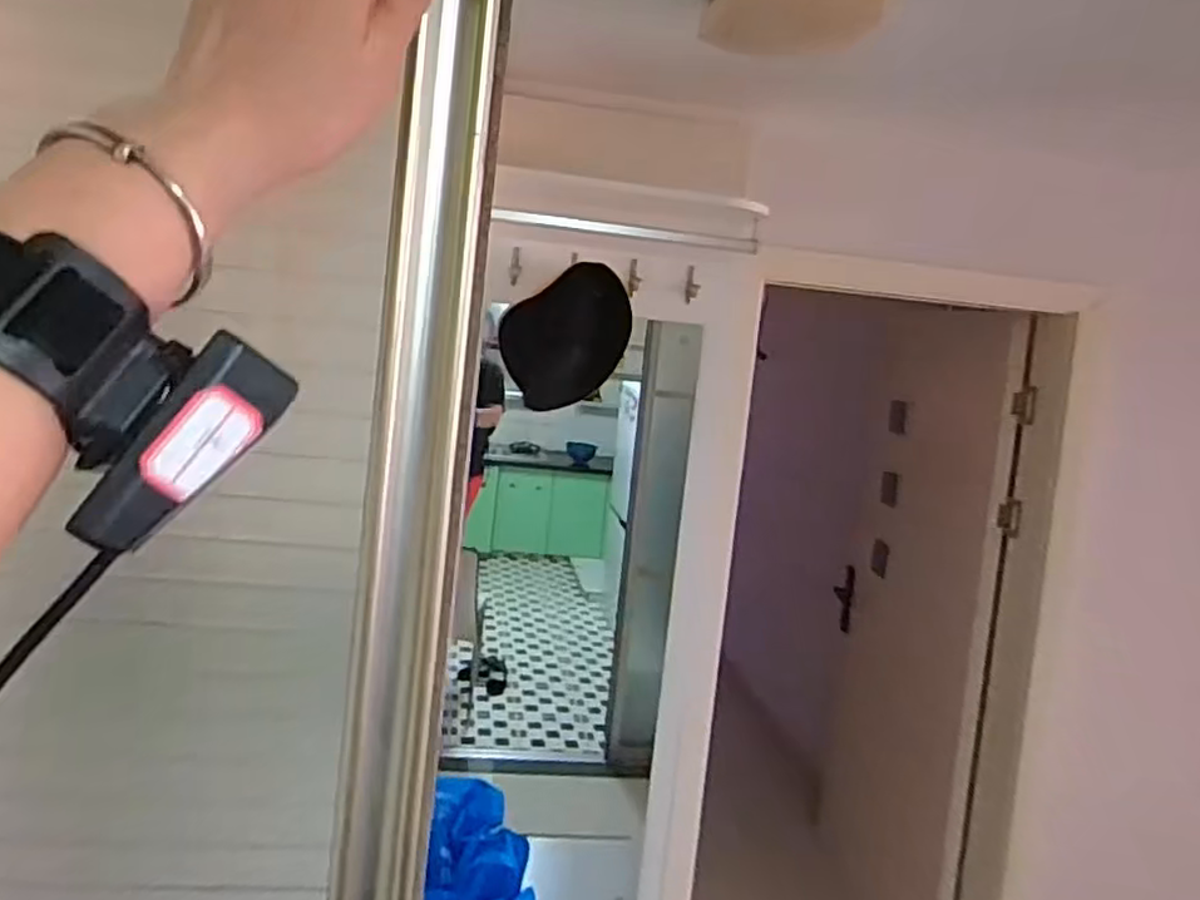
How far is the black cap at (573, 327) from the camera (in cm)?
164.9
